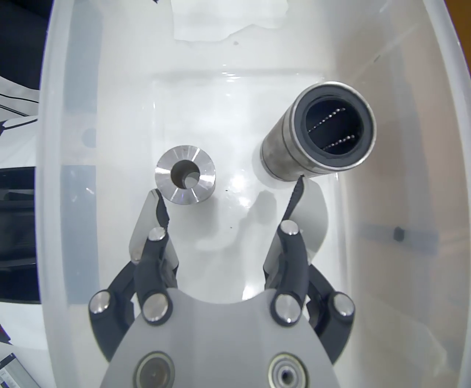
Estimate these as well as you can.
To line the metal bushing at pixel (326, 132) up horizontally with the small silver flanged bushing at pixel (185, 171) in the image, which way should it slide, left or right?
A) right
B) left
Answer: B
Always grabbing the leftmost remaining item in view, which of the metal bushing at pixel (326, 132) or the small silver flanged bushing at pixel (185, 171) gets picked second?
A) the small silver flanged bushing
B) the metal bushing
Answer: B
